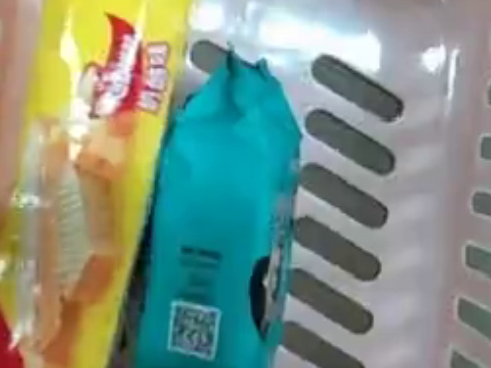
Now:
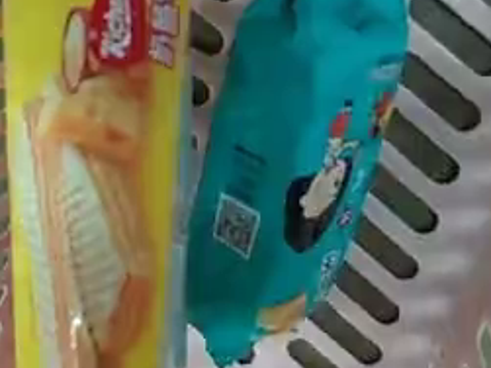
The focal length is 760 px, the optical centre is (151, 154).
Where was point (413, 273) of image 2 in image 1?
out of view
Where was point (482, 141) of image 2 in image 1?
[394, 233]
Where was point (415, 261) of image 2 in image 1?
[362, 360]
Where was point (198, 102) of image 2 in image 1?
hidden
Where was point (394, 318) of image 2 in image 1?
out of view
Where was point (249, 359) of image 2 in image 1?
out of view
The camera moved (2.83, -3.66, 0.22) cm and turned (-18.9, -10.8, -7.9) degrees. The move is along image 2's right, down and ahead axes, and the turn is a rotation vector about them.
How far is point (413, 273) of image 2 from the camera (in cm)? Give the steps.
Match in image 1: out of view, so can't triangulate
Depth by eye: about 25.0 cm
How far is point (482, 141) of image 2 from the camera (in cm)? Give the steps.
Match in image 1: (394, 233)
Lens distortion: small
Corrected for the turn = (394, 233) rotated by (18.9, 10.8, 7.9) degrees = (573, 22)
Parallax in y = 22 - 141 = -119 px
Pixels from centre = 22 - 154 = -132 px
Depth = (focal length * move down - pixels from centre * move ahead) / parallax = (760 * (-3.66) - (-132) * 0.22) / (-119) = (-2781.6 - (-29.04)) / (-119) = -2752.56 / (-119) = 23.1 cm
